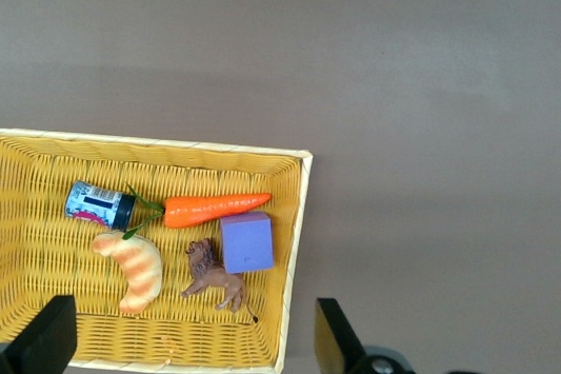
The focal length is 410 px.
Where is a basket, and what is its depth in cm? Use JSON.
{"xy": [36, 257], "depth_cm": 54.6}
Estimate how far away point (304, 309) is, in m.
0.57
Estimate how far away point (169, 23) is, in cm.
52.5
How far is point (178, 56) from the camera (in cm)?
53.0
